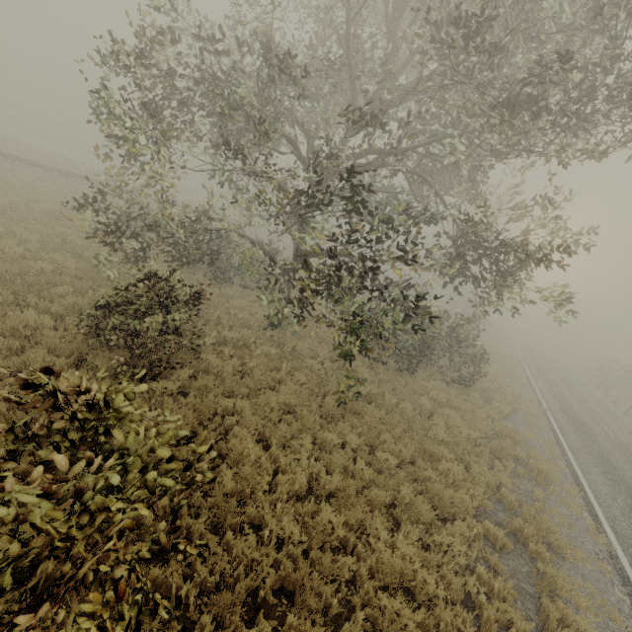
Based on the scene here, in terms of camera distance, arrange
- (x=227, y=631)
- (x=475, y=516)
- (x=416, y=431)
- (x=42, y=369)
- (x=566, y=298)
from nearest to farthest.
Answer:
(x=42, y=369)
(x=227, y=631)
(x=475, y=516)
(x=566, y=298)
(x=416, y=431)

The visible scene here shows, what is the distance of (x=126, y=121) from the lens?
630cm

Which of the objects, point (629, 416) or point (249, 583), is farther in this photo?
point (629, 416)

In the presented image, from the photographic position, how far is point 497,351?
98.5 ft

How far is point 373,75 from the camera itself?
8992 millimetres

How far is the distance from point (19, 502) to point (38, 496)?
0.31 ft

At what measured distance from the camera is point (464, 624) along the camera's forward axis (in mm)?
4734

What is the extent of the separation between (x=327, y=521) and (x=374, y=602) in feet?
4.52

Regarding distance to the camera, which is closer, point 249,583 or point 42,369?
point 42,369

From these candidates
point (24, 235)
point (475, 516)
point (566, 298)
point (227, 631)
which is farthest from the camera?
point (24, 235)

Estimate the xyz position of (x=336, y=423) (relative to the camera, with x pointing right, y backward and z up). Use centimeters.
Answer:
(55, -862, -292)

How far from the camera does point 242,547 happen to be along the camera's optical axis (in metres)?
4.88

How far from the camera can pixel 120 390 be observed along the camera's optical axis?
2992 millimetres

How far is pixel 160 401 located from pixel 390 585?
18.8 feet

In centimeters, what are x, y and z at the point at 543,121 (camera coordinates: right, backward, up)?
(465, -646, 397)

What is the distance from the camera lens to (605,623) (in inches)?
248

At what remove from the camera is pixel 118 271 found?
12.8m

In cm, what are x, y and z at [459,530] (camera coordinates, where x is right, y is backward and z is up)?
(317, -696, -473)

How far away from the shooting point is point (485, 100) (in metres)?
7.43

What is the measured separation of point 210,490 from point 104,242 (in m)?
7.75

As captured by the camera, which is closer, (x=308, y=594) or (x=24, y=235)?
(x=308, y=594)
